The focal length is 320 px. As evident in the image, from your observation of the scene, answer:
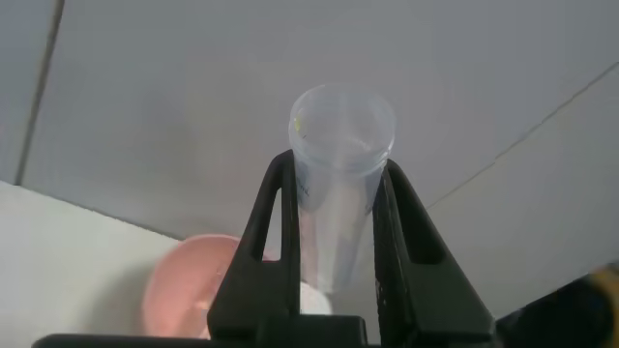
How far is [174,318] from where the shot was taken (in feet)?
0.909

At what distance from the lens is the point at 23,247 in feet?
0.860

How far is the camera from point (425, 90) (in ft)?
0.927

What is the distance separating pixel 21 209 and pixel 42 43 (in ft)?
0.506

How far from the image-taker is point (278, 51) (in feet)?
0.804

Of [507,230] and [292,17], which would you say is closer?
[292,17]

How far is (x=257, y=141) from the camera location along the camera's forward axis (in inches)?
11.61

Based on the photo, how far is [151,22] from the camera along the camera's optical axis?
22.1 centimetres

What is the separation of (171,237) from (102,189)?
0.294ft

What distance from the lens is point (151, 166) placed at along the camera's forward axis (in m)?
0.297

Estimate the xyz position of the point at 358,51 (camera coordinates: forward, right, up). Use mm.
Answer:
(253, 41, 102)

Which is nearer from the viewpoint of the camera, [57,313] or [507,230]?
[57,313]

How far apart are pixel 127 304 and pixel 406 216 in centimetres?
28.8

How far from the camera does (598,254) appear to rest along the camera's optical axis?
0.504 m

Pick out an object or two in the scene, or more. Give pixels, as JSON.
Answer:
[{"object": "clear test tube", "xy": [340, 145]}]

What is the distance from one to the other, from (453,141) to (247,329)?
31.3 centimetres

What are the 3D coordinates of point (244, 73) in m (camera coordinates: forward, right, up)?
(0.253, -0.051, 0.084)

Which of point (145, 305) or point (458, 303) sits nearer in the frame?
point (458, 303)
